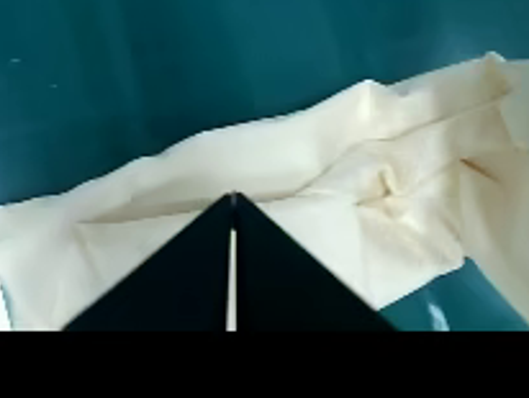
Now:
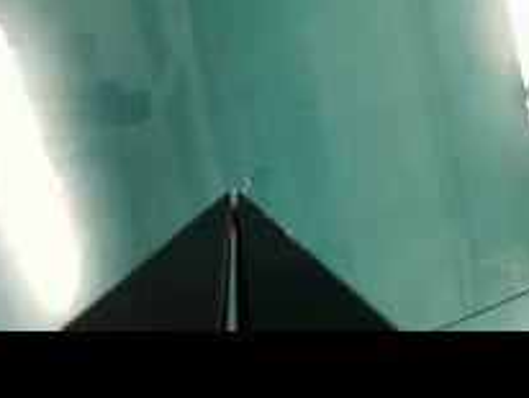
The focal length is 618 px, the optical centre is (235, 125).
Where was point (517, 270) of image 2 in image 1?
out of view
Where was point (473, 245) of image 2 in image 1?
out of view
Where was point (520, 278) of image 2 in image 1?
out of view
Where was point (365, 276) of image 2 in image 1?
out of view
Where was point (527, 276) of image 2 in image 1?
out of view
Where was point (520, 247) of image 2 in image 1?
out of view
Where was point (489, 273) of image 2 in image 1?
out of view
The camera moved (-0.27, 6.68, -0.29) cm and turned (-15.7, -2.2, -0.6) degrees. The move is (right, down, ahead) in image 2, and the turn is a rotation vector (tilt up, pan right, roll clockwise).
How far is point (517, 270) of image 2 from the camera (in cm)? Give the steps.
In image 1: out of view, so can't triangulate
Depth by eye: about 51.1 cm
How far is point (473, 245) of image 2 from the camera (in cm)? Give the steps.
In image 1: out of view, so can't triangulate
Depth by eye: about 50.0 cm
